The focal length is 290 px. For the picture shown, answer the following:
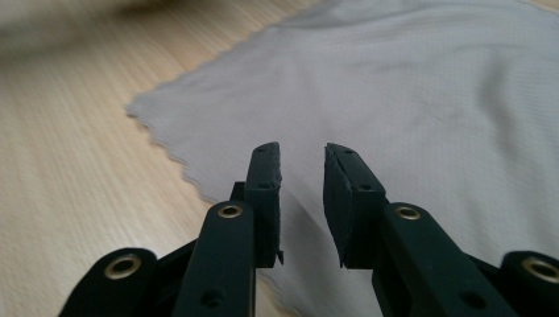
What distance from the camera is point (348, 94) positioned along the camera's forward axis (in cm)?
15.9

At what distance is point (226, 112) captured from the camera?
0.155 metres

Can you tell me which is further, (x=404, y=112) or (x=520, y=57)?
(x=520, y=57)

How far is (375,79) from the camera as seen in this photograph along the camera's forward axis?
0.164m

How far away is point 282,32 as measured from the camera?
0.629 ft

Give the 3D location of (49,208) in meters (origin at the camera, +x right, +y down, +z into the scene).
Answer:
(-0.104, 0.023, 0.129)

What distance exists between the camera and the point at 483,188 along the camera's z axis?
125 millimetres

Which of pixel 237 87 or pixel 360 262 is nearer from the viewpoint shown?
pixel 360 262

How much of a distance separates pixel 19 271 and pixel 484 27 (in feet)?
0.930

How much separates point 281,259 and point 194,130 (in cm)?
8.0

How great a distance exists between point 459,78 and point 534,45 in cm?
6.1

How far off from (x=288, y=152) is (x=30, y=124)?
0.467 feet

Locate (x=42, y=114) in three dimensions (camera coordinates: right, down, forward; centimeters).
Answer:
(-13.3, -2.5, 16.0)

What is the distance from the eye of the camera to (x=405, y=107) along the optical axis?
0.152 meters

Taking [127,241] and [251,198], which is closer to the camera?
[251,198]

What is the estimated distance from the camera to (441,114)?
0.149 metres

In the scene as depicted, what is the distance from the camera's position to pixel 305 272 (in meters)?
0.110
